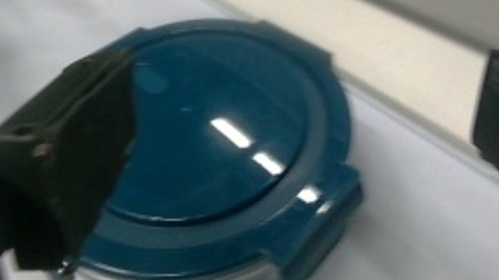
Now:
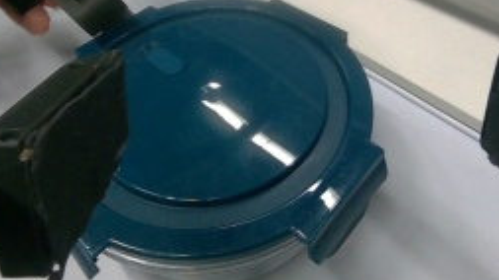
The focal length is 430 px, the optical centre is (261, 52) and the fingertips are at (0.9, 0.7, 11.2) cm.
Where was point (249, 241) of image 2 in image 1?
[223, 261]
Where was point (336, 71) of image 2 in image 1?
[316, 91]
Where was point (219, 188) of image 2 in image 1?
[198, 208]
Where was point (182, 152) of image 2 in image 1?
[162, 171]
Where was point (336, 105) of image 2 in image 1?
[315, 125]
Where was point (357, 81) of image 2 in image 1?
[337, 100]
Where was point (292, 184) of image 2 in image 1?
[267, 204]
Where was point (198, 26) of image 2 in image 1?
[184, 47]
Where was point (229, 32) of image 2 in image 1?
[214, 53]
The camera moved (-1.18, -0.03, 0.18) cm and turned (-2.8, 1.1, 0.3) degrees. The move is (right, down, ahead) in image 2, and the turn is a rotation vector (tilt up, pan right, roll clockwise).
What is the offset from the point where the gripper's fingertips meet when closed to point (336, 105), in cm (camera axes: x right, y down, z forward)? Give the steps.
Same point in image 1: (315, 125)
Lens distortion: small
Corrected for the turn = (315, 125) rotated by (2.8, -1.1, -0.3) degrees = (307, 103)
Parallax in x = 307 - 336 = -29 px
Pixels from centre = 307 - 261 = 46 px
Depth = (focal length × move right - pixels from centre × move ahead) / parallax = (430 × (-1.18) - 46 × 0.18) / (-29) = (-507.4 - 8.28) / (-29) = -515.68 / (-29) = 17.8 cm
Right of the camera = (x - centre x) × depth / focal length = (336 - 261) × 17.8 / 430 = 3.1 cm
Down from the camera = (y - centre y) × depth / focal length = (105 - 52) × 17.8 / 430 = 2.2 cm
Offset = (right, down, depth) - fingertips = (3.1, 2.2, 17.8) - (0.9, 0.7, 11.2) = (2.2, 1.5, 6.6) cm
Between the fingers? no
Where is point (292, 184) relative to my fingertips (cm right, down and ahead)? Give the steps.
Same point in image 1: (267, 204)
Lens distortion: small
Corrected for the turn = (267, 204) rotated by (2.8, -1.1, -0.3) degrees = (259, 181)
Parallax in x = 259 - 292 = -33 px
Pixels from centre = 259 - 261 = -2 px
Depth = (focal length × move right - pixels from centre × move ahead) / parallax = (430 × (-1.18) - (-2) × 0.18) / (-33) = (-507.4 - (-0.36)) / (-33) = -507.04 / (-33) = 15.4 cm
Right of the camera = (x - centre x) × depth / focal length = (292 - 261) × 15.4 / 430 = 1.1 cm
Down from the camera = (y - centre y) × depth / focal length = (184 - 52) × 15.4 / 430 = 4.7 cm
Offset = (right, down, depth) - fingertips = (1.1, 4.7, 15.4) - (0.9, 0.7, 11.2) = (0.2, 4.0, 4.2) cm
Between the fingers? no
